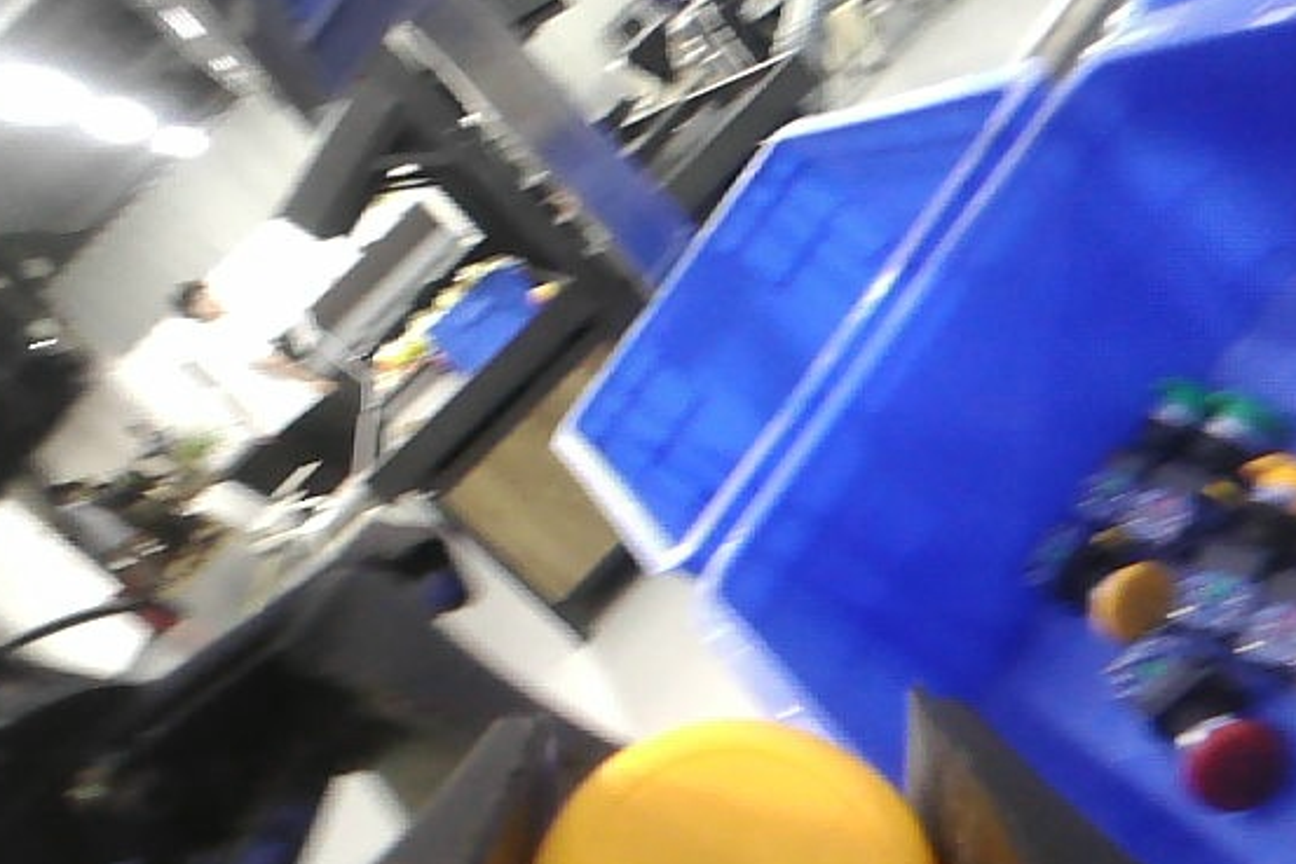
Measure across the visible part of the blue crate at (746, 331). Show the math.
True size: about 32.3 cm
Edges: (615, 519), (924, 95)
Size in pixels = sqrt((924 - 615)^2 + (519 - 95)^2) = 525 px
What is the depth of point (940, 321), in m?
0.547
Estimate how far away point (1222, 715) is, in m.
0.444
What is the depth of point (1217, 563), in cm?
48.1
